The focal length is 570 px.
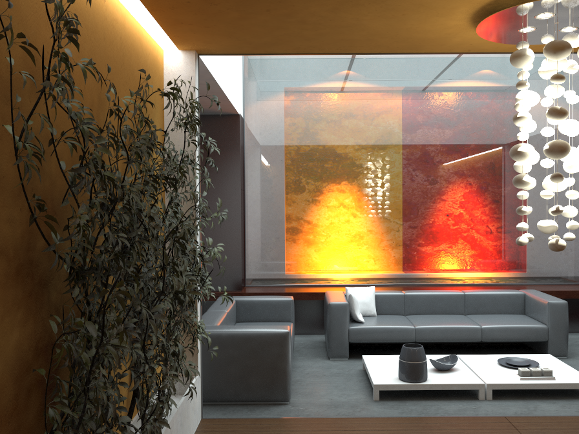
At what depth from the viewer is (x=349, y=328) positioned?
256 inches

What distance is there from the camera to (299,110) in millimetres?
8209

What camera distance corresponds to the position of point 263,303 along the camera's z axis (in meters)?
6.80

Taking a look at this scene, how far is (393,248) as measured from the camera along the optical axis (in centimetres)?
822

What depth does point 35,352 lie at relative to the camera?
237 centimetres

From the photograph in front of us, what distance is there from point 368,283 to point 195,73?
4616 millimetres

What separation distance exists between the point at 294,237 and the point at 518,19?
511cm

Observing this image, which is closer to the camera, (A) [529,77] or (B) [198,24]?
(B) [198,24]

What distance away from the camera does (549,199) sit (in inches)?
321

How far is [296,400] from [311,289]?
2.83 m

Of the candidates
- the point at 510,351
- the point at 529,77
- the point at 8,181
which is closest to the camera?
the point at 8,181

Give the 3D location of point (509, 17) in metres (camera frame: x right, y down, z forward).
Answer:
(1.38, -1.25, 3.56)

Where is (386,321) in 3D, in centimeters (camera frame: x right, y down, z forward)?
(114, 123, 669)

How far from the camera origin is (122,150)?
267cm

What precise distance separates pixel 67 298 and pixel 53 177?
1.87ft

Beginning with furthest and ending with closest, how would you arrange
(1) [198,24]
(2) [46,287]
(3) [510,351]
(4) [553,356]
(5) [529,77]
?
(5) [529,77] > (3) [510,351] > (4) [553,356] > (1) [198,24] > (2) [46,287]

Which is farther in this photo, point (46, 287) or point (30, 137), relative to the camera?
point (46, 287)

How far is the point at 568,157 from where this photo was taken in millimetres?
3844

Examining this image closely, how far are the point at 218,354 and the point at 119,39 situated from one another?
280 cm

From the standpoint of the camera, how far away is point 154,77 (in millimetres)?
4291

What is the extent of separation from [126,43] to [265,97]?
4695 mm

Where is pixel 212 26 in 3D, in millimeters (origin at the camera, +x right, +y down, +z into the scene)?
(-528, -1315, 3974)

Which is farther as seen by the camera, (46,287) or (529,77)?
(529,77)
